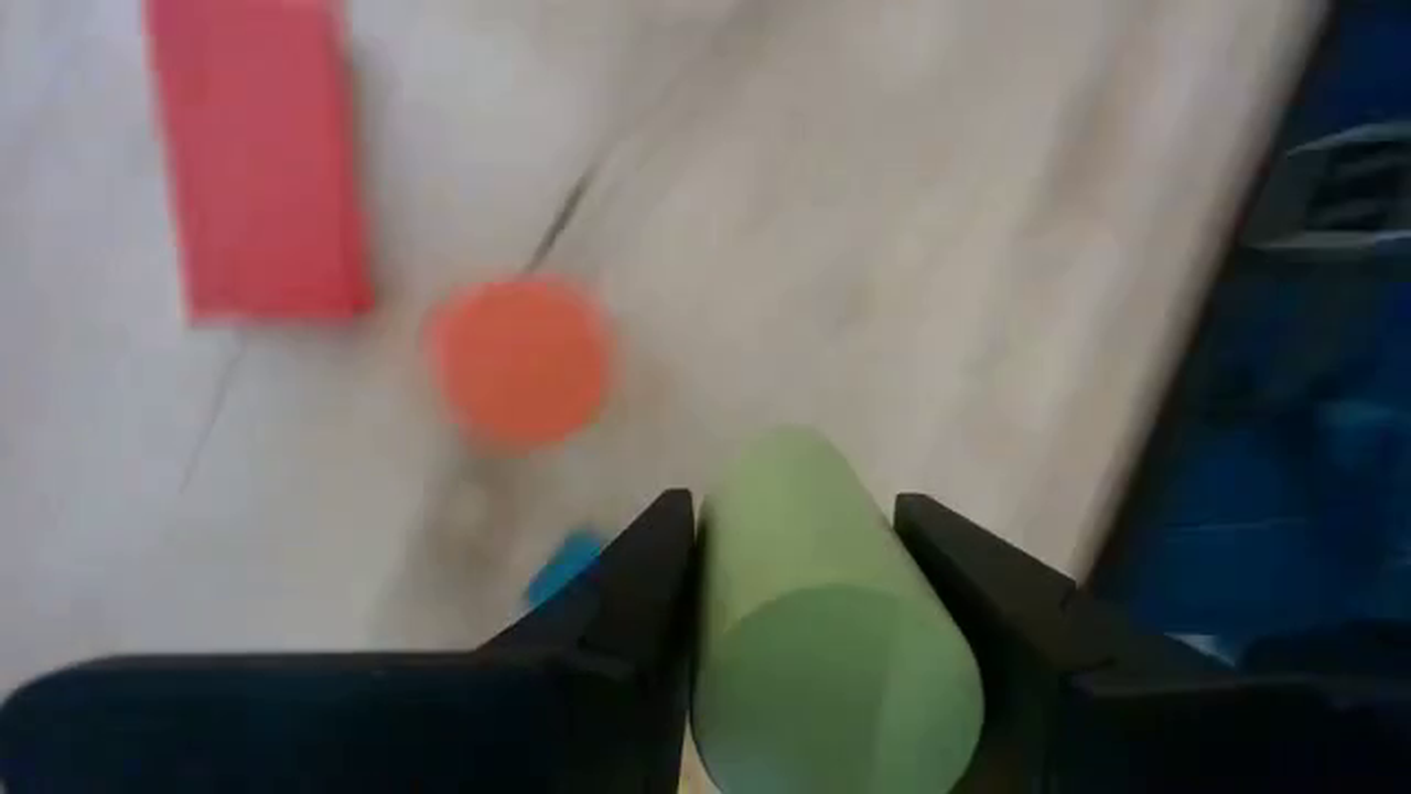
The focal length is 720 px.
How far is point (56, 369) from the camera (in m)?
0.143
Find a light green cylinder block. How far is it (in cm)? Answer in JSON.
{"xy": [805, 598], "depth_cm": 6.5}
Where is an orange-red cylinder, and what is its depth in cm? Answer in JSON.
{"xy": [519, 360], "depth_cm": 12.0}
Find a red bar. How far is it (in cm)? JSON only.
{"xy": [254, 155], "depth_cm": 12.8}
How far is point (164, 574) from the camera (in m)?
0.155
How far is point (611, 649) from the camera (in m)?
0.062
